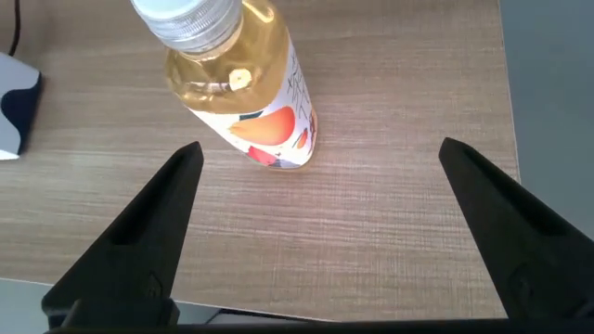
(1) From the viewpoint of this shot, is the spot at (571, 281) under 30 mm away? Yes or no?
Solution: no
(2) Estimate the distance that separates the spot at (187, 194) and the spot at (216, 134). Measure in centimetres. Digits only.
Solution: 20.0
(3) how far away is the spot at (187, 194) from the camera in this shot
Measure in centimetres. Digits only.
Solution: 10.5
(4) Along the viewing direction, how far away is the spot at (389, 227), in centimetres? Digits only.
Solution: 24.3
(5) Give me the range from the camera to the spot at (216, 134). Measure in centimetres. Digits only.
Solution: 29.7
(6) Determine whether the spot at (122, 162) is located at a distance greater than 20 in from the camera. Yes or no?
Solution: no
